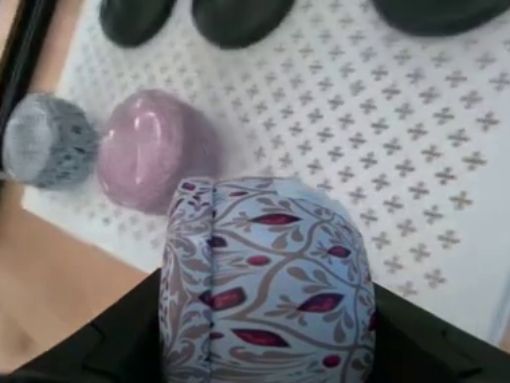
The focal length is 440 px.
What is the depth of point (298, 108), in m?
0.215
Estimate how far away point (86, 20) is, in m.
0.331
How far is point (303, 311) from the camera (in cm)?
7.4
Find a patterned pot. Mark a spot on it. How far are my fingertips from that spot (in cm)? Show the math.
Where the fingertips would meet: at (260, 288), depth ≈ 10.9 cm
Patterned pot: at (269, 294), depth ≈ 7.4 cm
Forward = object depth - fingertip depth = 7.4 - 10.9 = -3.5 cm
Right of the fingertips ≈ -0.2 cm
Down from the fingertips ≈ -0.5 cm
Straight-line distance = √(forward² + right² + down²) = √((-3.5)² + (-0.2)² + (-0.5)²) = 3.5 cm
